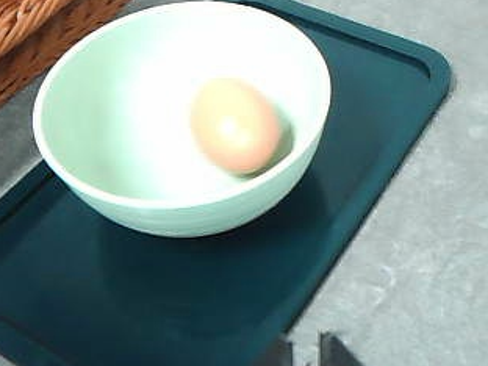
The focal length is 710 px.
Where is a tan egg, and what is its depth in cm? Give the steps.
Pixel: (238, 127)
Opposite edges: (206, 156), (266, 97)
Size in pixels = √((266 − 206)² + (156 − 97)²) = 84 px
Actual size ≈ 4.2 cm
Distance from the camera = focal length × actual size ÷ size in pixels = 710 × 4.2 ÷ 84 = 35.5 cm
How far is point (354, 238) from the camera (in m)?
0.344
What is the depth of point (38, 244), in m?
0.343
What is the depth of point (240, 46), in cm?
35.9
